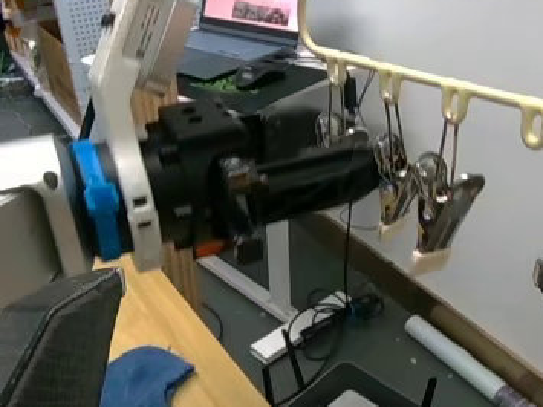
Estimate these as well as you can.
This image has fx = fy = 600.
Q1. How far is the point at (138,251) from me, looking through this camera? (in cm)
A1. Approximately 23.3 cm

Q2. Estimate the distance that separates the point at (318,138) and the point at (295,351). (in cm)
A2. Approximately 113.4 cm

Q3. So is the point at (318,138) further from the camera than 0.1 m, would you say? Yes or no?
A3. Yes

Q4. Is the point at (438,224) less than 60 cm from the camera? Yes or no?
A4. Yes

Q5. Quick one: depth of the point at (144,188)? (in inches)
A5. Approximately 8.7 in

